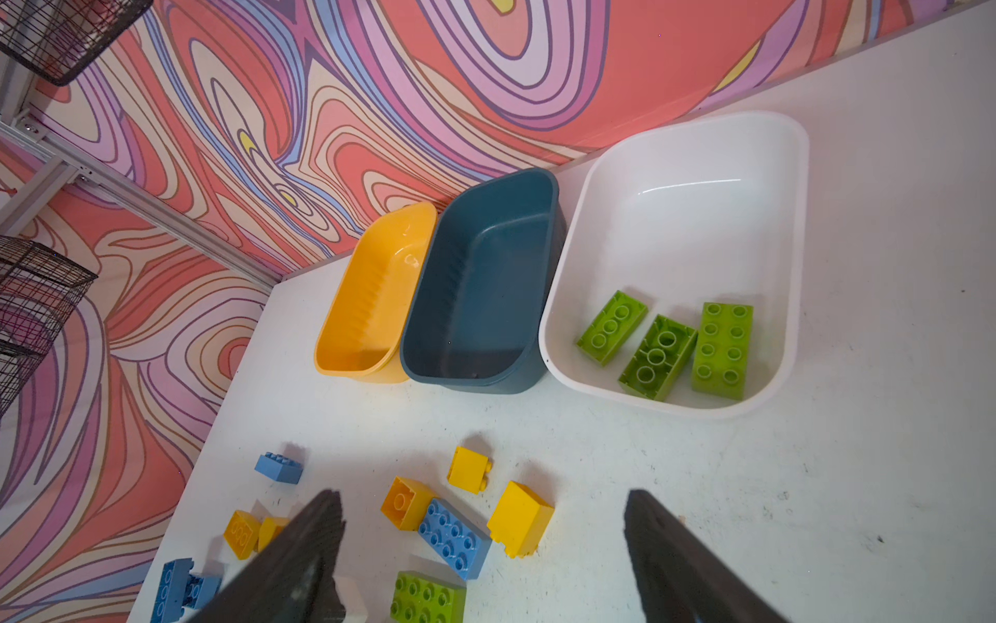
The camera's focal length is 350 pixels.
Could you estimate how far the yellow tub at (364, 323) is from the camera in centimeters? Reply in plain English. Answer: Estimated at 53.8 cm.
Tell me the width of the short yellow lego at (520, 517) in the real world. (in centimeters) Reply in plain English. Answer: It measures about 4.1 cm.
What's the span of the blue lego at (454, 537) along its longest direction in centimeters? Reply in plain English. Answer: close to 6.6 cm
Which is closer to where the photo was taken from, the blue lego at (454, 537) or the green brick at (724, 332)? Reply in plain English. Answer: The green brick is nearer the lens.
